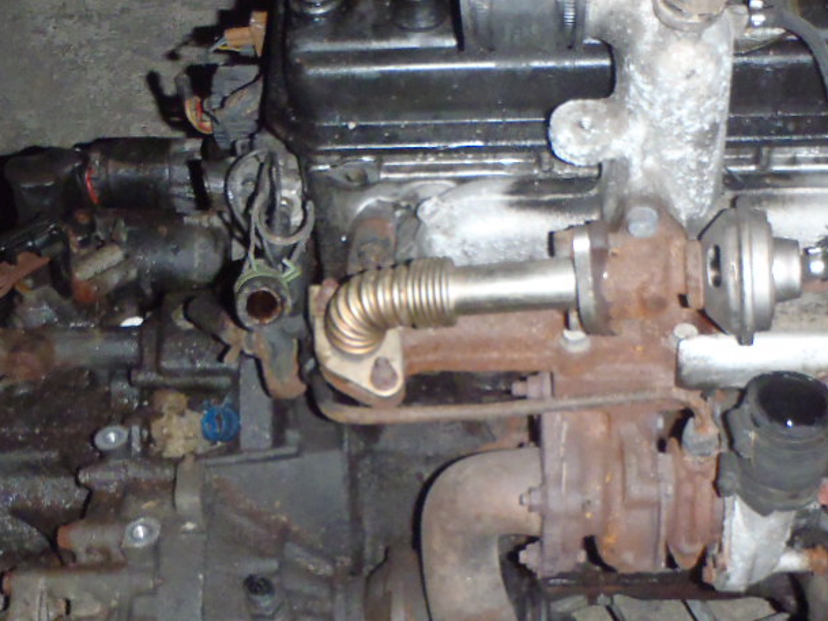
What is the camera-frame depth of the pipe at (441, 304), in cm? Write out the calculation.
Opposite edges: (324, 323), (574, 267)
Physical span across the line of sight ≈ 14.3 cm
Apparent span = √((574 - 324)² + (323 - 267)²) = 256 px
Focal length ≈ 1410 px
Distance from the camera = focal length · physical span / apparent span = 1410 · 14.3 / 256 = 78.8 cm
